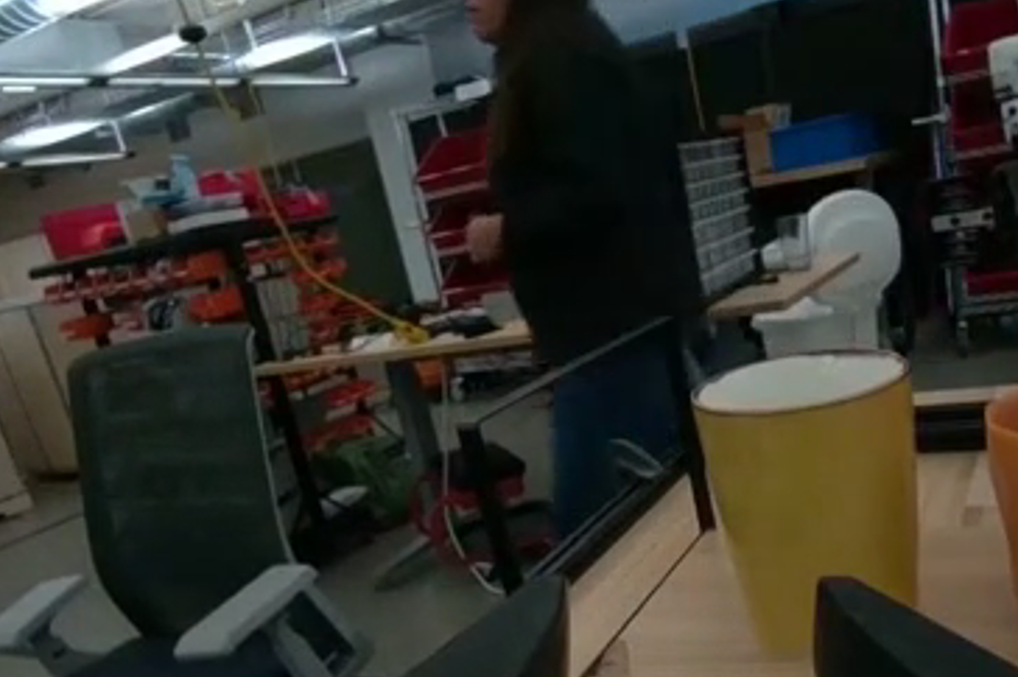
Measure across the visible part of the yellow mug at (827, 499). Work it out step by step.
Physical size ≈ 8.4 cm
Edges: (719, 521), (917, 481)
Apparent size = sqrt((917 - 719)^2 + (521 - 481)^2) = 202 px
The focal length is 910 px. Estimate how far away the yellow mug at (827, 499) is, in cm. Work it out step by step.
Depth = focal length * physical size / apparent size = 910 * 8.4 / 202 = 37.8 cm
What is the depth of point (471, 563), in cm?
315.1
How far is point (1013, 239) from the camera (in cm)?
53.8
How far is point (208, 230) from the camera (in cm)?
302.2
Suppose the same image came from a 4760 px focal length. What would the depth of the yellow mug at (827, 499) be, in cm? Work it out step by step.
Depth = focal length * physical size / apparent size = 4760 * 8.4 / 202 = 197.9 cm
